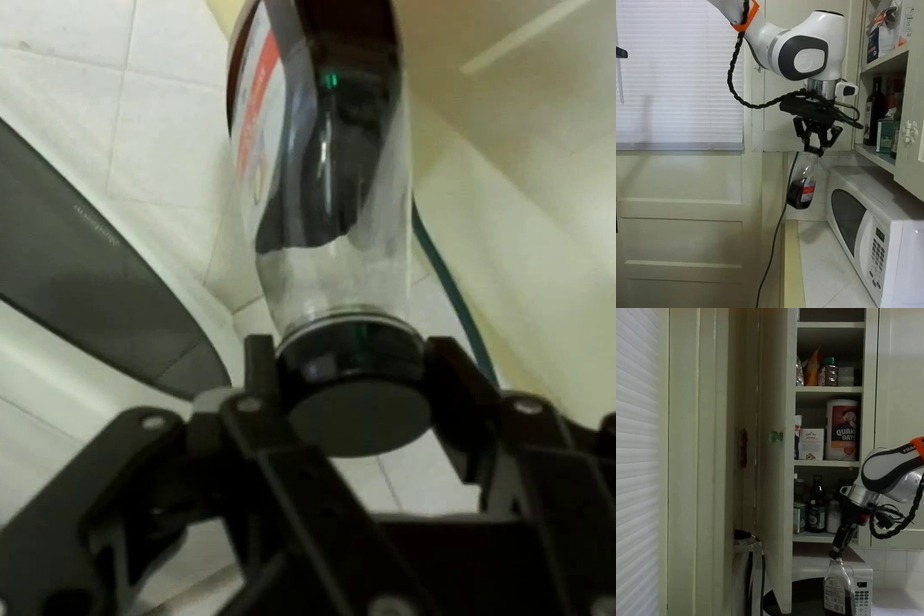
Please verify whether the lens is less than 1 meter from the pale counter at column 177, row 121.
yes
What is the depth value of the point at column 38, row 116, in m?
around 0.458 meters
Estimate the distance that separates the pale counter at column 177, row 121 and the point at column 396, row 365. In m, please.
around 0.400 meters
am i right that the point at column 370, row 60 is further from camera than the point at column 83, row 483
yes
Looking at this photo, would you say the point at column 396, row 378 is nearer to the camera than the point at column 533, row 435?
no
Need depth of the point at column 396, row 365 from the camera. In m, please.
around 0.152 meters
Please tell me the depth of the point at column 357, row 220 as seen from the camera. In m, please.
around 0.172 meters
